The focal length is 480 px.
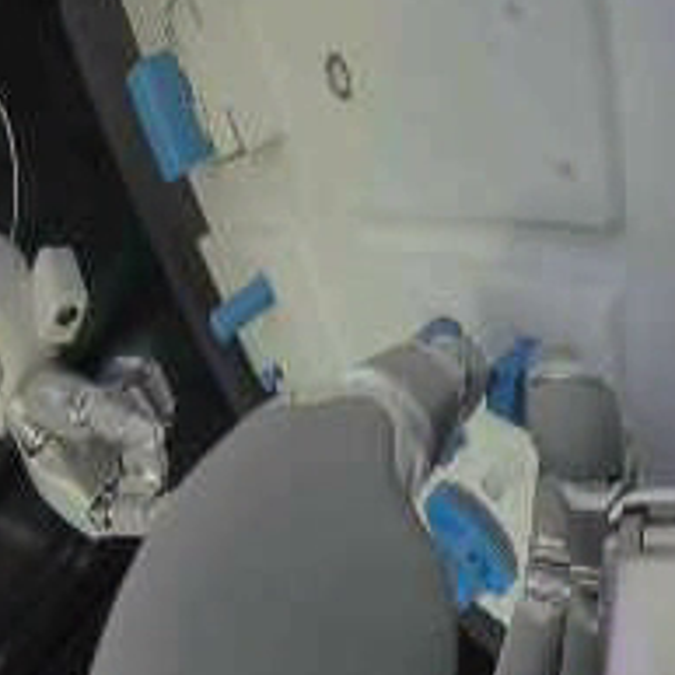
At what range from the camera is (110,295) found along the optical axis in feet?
2.152

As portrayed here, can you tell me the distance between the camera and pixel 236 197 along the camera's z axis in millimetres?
284

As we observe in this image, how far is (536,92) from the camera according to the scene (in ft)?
0.319

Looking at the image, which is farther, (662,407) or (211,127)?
(211,127)

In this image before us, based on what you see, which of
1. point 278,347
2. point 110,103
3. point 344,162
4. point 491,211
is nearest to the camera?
point 491,211

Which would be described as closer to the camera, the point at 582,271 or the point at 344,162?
the point at 582,271

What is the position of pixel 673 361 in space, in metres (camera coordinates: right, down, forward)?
(0.080, 0.002, 0.096)

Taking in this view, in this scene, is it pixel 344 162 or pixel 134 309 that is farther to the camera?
pixel 134 309

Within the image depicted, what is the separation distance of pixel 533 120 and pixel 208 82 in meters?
0.162

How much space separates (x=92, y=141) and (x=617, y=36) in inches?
25.53

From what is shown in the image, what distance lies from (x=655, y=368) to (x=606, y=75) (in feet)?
0.194

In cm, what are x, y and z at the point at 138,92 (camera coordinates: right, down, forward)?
(-12.0, -11.7, 26.9)

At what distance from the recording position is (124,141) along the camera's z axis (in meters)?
0.520

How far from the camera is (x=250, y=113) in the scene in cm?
20.2

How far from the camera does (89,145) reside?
586 mm

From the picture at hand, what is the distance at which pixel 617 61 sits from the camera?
8.3cm

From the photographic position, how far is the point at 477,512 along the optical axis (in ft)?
0.671

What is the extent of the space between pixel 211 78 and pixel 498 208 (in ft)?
0.487

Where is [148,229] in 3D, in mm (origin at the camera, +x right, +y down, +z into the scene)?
(-240, -114, 597)

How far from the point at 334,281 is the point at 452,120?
111mm

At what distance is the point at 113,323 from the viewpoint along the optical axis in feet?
2.196

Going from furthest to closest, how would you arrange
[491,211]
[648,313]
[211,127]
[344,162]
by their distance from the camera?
[211,127], [344,162], [491,211], [648,313]
